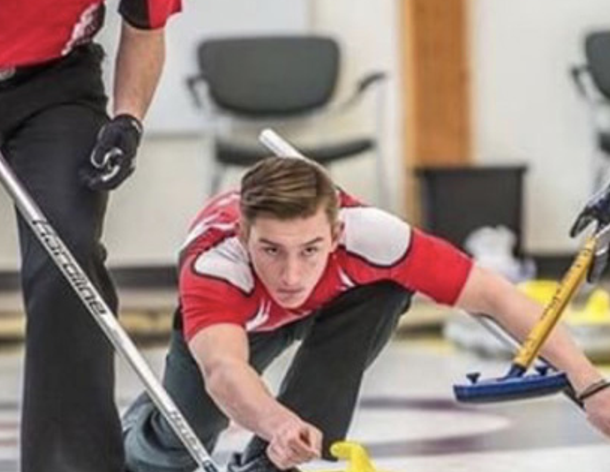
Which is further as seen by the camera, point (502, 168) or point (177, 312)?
point (502, 168)

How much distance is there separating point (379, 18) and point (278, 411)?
13562 mm

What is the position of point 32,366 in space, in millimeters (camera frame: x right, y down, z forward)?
(-435, 208, 7876)

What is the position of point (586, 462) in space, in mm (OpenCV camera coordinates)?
(577, 464, 10099)

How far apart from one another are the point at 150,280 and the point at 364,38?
144 centimetres

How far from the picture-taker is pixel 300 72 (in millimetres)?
20031

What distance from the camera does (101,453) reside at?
25.9ft

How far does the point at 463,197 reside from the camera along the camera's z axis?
65.9 ft

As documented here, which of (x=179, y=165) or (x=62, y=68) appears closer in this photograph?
(x=62, y=68)

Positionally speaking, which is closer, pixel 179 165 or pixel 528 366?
pixel 528 366

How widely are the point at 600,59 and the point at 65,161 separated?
12.5m

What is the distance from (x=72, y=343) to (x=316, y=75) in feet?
40.2

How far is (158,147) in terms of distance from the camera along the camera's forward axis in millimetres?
20241

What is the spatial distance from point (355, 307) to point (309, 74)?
11.8 meters

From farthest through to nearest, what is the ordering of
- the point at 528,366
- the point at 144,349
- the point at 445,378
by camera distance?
the point at 144,349 > the point at 445,378 > the point at 528,366

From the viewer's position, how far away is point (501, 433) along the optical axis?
37.3 ft

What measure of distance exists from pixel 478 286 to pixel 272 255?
1.24ft

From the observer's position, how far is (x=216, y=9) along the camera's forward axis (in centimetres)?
2015

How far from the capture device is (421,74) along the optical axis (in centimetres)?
2069

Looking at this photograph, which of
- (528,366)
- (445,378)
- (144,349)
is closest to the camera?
(528,366)

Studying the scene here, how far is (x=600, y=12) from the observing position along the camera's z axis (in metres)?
20.9

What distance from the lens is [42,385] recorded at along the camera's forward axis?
25.7ft

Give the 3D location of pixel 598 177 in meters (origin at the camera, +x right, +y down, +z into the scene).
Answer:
(1.22, -0.24, 20.45)
